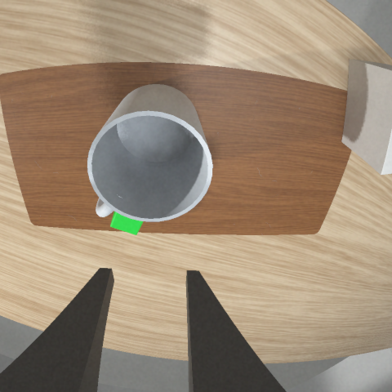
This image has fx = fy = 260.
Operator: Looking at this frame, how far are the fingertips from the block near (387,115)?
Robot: roughly 23.4 cm
